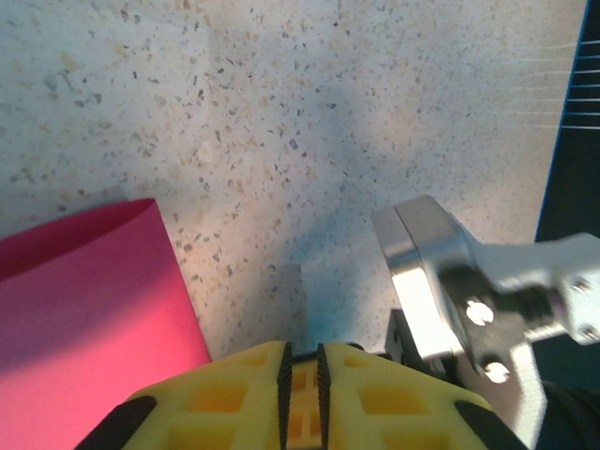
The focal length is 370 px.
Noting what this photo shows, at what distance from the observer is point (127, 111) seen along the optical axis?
0.10 m

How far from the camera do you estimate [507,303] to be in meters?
0.09

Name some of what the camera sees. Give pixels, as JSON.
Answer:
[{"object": "paper", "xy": [84, 309]}]

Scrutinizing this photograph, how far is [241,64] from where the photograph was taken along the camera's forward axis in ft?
0.40

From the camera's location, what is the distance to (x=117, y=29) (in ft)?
0.31

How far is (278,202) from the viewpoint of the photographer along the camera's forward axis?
0.492ft

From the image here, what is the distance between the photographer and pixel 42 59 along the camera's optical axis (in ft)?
0.28

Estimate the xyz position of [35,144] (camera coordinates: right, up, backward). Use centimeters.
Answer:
(-6.4, 1.9, -8.8)

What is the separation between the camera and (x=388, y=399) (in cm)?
7.0

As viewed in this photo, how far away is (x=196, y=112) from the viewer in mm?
116

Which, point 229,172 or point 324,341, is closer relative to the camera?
point 229,172

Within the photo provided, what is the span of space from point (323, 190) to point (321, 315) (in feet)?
0.21

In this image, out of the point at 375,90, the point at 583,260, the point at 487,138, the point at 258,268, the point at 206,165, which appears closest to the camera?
the point at 583,260

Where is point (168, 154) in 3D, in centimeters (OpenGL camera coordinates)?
(-4.1, 2.2, -11.2)

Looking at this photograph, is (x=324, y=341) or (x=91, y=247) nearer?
(x=91, y=247)

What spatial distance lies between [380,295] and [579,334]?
0.14 m

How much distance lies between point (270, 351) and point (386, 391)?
0.086 feet

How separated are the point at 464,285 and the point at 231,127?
8.9 centimetres
